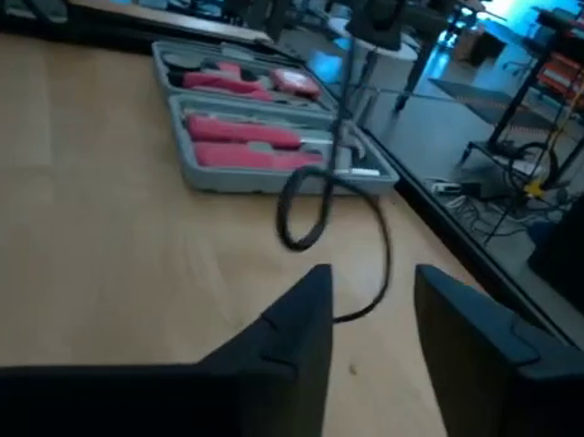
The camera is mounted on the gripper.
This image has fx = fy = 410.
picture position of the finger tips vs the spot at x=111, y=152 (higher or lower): Lower.
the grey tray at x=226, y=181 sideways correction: Left: 4 inches.
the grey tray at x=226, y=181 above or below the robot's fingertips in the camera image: Above.
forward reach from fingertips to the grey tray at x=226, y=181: 8 inches.
